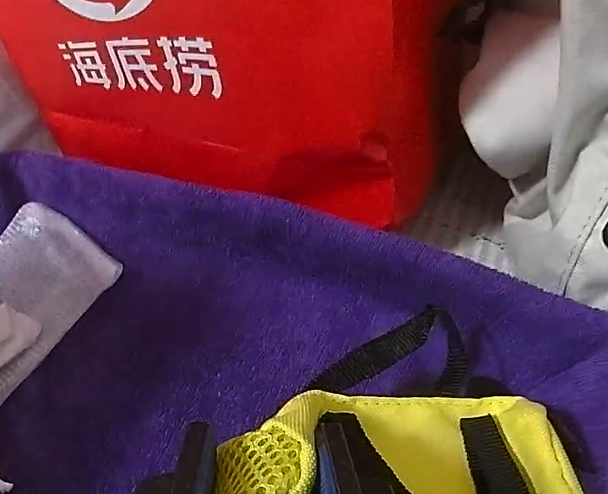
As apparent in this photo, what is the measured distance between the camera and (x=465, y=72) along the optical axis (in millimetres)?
199

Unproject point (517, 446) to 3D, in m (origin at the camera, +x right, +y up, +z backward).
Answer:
(0.061, -0.053, -0.121)

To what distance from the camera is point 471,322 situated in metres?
0.178

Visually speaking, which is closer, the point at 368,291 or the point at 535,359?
the point at 535,359

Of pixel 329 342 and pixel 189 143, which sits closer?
pixel 329 342

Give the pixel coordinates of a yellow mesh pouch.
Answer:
(415, 449)

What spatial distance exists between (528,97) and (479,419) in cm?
11.4

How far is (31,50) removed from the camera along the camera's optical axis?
220 mm

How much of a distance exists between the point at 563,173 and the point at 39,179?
0.260 m

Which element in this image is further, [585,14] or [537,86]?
[537,86]

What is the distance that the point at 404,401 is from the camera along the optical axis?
0.433 ft

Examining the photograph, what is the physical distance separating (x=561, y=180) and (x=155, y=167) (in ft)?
0.610

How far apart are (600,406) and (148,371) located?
0.174 m

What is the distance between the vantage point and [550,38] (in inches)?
6.08

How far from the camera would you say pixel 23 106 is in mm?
281

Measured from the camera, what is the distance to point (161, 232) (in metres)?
0.228

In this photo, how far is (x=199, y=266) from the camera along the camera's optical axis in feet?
0.730

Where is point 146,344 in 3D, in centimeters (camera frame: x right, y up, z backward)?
(-6.8, -4.1, -20.2)
